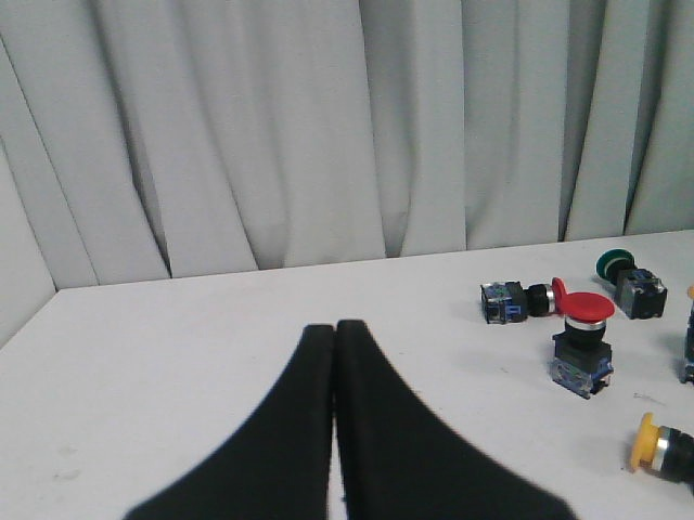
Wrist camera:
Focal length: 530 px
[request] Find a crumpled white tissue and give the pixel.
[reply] Can't see any crumpled white tissue
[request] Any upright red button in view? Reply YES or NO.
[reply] YES
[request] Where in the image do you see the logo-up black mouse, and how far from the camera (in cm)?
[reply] No logo-up black mouse visible
